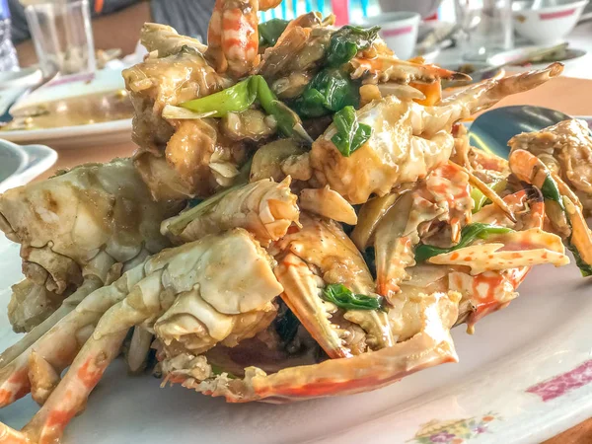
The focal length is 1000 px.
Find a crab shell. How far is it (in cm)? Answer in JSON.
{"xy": [343, 369], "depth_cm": 39.6}
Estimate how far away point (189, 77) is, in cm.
45.2
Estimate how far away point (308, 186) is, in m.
0.446
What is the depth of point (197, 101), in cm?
44.7
